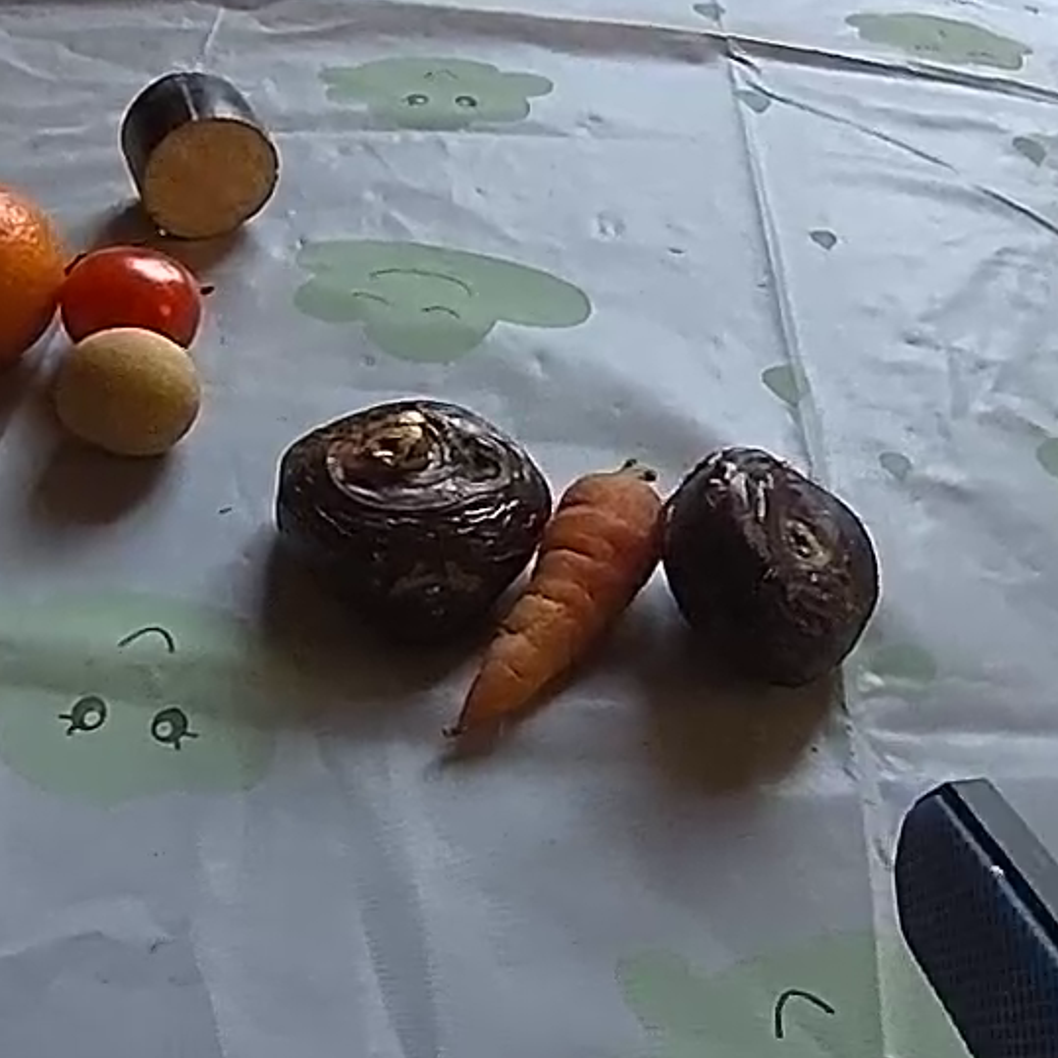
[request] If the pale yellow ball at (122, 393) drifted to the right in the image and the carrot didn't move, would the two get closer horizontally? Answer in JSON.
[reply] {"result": "yes"}
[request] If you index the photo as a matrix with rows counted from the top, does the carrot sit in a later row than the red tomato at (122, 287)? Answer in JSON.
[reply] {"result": "yes"}
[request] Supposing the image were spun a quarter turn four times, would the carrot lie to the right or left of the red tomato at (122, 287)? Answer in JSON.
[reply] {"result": "right"}
